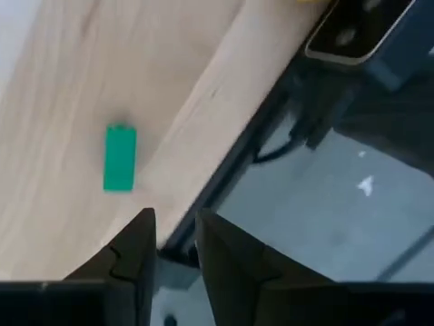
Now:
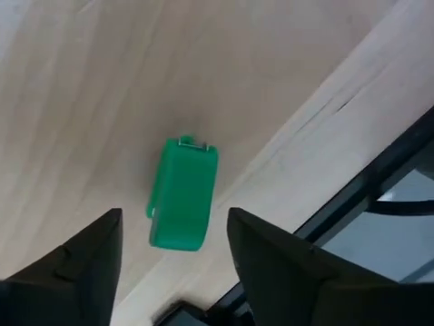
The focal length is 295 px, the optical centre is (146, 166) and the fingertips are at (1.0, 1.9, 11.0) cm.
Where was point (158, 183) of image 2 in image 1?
[107, 152]
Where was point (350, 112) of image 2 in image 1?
[219, 97]
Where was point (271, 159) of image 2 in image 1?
[179, 130]
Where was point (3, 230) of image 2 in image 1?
[14, 192]
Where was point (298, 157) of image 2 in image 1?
[195, 129]
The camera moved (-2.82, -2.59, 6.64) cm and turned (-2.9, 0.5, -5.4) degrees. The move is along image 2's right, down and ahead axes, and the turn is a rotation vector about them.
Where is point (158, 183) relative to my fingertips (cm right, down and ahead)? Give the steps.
In image 1: (107, 152)
Lens distortion: small
Without the rotation = (107, 152) rotated by (2.9, -0.5, 5.4) degrees = (106, 133)
Parallax in x = 106 − 158 = -52 px
Pixels from centre = 106 − 146 = -40 px
Depth = (focal length × move right − pixels from centre × move ahead) ÷ parallax = (295 × (-2.82) − (-40) × 6.64) ÷ (-52) = (-831.9 − (-265.6)) ÷ (-52) = -566.3 ÷ (-52) = 10.9 cm
Right of the camera = (x − centre x) × depth ÷ focal length = (158 − 146) × 10.9 ÷ 295 = 0.4 cm
Down from the camera = (y − centre y) × depth ÷ focal length = (183 − 166) × 10.9 ÷ 295 = 0.6 cm
From the fingertips = (right, down, depth) − fingertips = (0.4, 0.6, 10.9) − (1.0, 1.9, 11.0) = (-0.6, -1.3, -0.1) cm
Between the fingers? maybe
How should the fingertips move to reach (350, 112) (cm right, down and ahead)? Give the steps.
In image 1: (219, 97)
Lens distortion: small
Without the rotation = (219, 97) rotated by (2.9, -0.5, 5.4) degrees = (224, 88)
Parallax in x = 224 − 350 = -126 px
Pixels from centre = 224 − 146 = 78 px
Depth = (focal length × move right − pixels from centre × move ahead) ÷ parallax = (295 × (-2.82) − 78 × 6.64) ÷ (-126) = (-831.9 − 517.92) ÷ (-126) = -1349.82 ÷ (-126) = 10.7 cm
Right of the camera = (x − centre x) × depth ÷ focal length = (350 − 146) × 10.7 ÷ 295 = 7.4 cm
Down from the camera = (y − centre y) × depth ÷ focal length = (112 − 166) × 10.7 ÷ 295 = -2.0 cm
From the fingertips = (right, down, depth) − fingertips = (7.4, -2.0, 10.7) − (1.0, 1.9, 11.0) = (6.4, -3.9, -0.3) cm
Between the fingers? no
